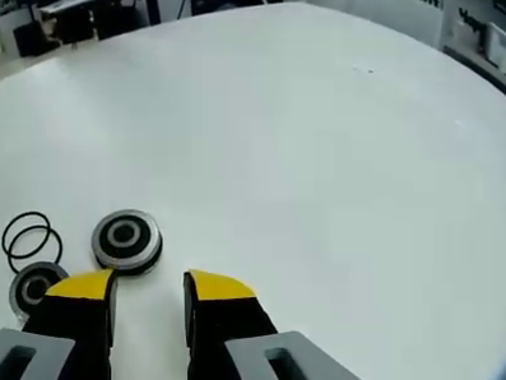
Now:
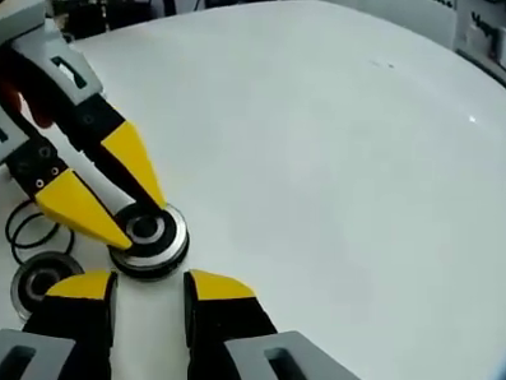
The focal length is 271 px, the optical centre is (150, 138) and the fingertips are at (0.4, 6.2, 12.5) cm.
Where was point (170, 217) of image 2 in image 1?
[145, 221]
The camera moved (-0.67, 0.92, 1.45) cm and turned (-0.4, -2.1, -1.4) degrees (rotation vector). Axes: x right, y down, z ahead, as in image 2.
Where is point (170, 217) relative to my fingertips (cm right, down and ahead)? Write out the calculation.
Same point in image 1: (145, 221)
Lens distortion: too large to triangulate
Estimated depth ≈ 13.1 cm
Right of the camera = (x - centre x) × depth / focal length = (170 - 150) × 13.1 / 271 = 1.0 cm
Down from the camera = (y - centre y) × depth / focal length = (217 - 138) × 13.1 / 271 = 3.8 cm
From the fingertips = (right, down, depth) - fingertips = (1.0, 3.8, 13.1) - (0.4, 6.2, 12.5) = (0.6, -2.4, 0.6) cm
Between the fingers? no
